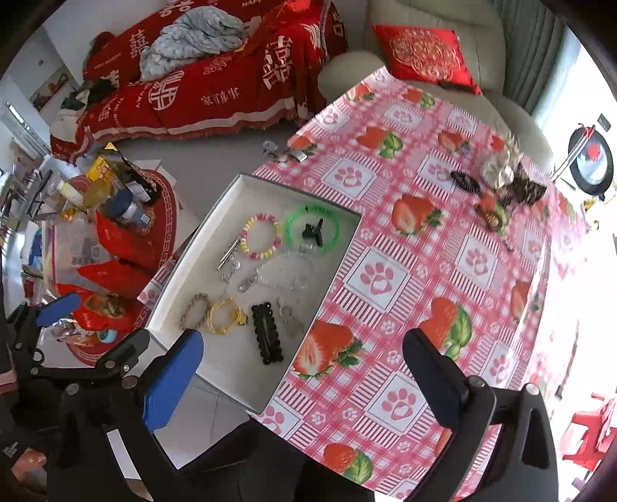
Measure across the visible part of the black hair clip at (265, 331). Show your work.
Actual size: about 7.8 cm
Edges: (259, 304), (273, 362)
Size in the image = sqrt((273 - 259)^2 + (362 - 304)^2) = 60 px
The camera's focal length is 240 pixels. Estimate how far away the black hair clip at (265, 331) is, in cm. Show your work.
Depth = focal length * actual size / size in the image = 240 * 7.8 / 60 = 31.2 cm
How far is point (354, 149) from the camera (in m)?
0.398
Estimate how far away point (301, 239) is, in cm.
33.9
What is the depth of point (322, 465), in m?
0.239
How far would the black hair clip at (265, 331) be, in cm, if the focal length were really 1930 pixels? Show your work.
Depth = focal length * actual size / size in the image = 1930 * 7.8 / 60 = 250.9 cm
